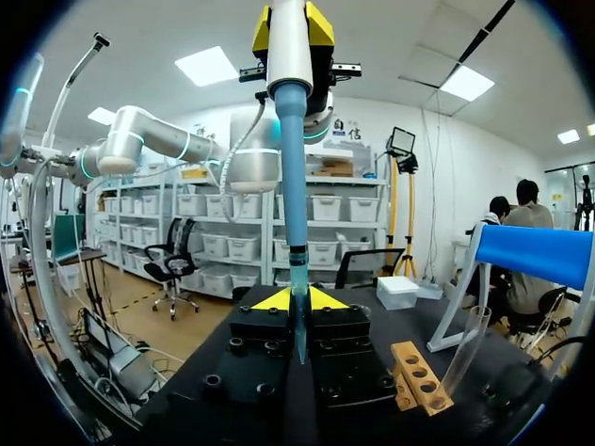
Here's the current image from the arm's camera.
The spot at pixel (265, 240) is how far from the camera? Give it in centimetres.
190.9 centimetres

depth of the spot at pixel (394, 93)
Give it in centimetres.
195.2 centimetres

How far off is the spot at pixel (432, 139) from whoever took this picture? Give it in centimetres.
214.2 centimetres

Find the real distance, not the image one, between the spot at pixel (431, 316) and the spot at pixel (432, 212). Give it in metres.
2.285 metres

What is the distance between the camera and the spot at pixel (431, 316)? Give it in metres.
0.412 metres

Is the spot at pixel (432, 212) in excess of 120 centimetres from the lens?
yes

